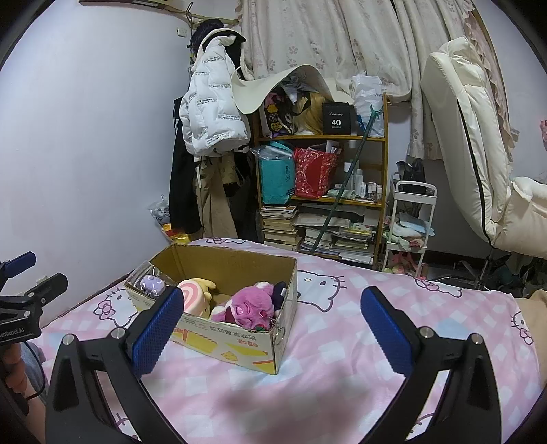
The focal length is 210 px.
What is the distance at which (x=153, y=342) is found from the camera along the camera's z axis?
6.7cm

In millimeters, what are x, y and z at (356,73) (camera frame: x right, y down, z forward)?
(502, -919, 945)

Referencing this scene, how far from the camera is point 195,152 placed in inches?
35.10

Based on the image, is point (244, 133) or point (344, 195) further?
point (344, 195)

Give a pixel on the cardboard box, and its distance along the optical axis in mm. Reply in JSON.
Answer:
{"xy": [239, 344], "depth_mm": 220}

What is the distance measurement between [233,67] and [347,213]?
1027 millimetres

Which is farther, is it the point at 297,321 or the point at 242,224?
the point at 242,224

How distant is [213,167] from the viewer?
1.110 m

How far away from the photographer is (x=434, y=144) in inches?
31.41

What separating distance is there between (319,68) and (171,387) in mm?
1539

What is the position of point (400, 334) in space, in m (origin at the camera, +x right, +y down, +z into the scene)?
(0.049, 0.041, 0.062)

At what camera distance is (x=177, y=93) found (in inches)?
44.26

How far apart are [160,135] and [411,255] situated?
1702 mm

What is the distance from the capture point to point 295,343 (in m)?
0.291

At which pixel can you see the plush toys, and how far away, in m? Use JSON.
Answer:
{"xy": [244, 307], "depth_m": 0.202}

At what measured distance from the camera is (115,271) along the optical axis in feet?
3.275

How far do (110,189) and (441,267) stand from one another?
2059 millimetres

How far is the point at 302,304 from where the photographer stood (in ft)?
1.217
